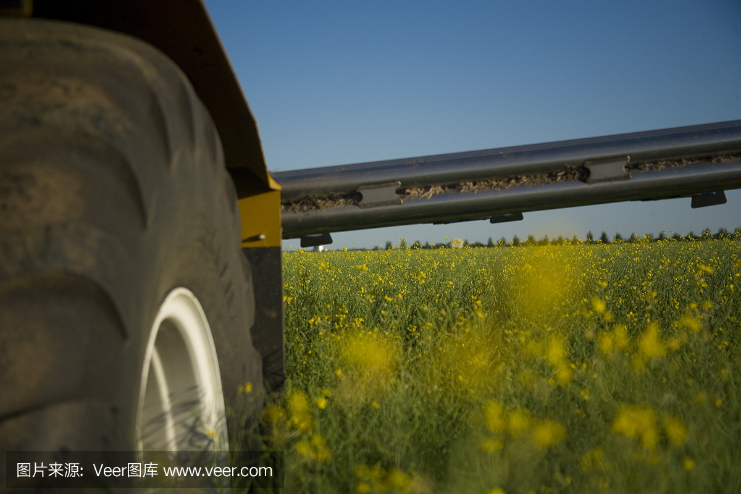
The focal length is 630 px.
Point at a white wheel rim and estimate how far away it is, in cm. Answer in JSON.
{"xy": [181, 381], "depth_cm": 260.4}
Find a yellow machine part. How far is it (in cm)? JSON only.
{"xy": [262, 218], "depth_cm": 346.8}
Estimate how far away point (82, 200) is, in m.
1.73
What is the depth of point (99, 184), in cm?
176.9
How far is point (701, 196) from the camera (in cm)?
450.0
